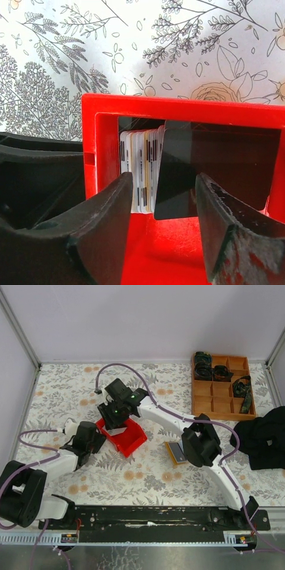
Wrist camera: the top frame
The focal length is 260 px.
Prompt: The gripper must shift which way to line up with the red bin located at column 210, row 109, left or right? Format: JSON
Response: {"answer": "right"}

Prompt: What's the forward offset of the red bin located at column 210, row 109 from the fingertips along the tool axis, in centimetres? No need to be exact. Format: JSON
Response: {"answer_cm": 1}

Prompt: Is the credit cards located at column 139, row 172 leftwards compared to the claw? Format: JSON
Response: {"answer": true}

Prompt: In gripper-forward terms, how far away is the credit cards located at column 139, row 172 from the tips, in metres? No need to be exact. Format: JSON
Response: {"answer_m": 0.01}

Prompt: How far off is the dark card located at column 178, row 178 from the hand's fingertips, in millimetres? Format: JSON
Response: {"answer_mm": 12}

